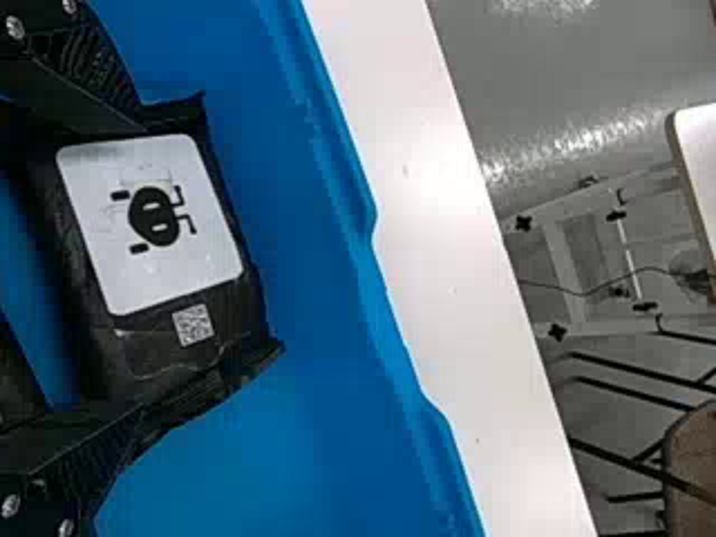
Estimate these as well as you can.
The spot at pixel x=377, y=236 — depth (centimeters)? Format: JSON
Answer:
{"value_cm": 30.0}
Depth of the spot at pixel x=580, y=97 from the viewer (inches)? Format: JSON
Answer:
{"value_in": 86.4}
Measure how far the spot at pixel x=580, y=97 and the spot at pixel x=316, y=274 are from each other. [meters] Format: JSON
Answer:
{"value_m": 2.343}
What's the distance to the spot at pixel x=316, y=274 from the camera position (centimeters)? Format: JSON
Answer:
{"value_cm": 21.2}
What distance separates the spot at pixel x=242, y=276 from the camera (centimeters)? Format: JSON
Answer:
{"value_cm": 21.8}
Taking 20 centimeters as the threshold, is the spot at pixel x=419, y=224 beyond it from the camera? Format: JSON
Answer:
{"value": true}
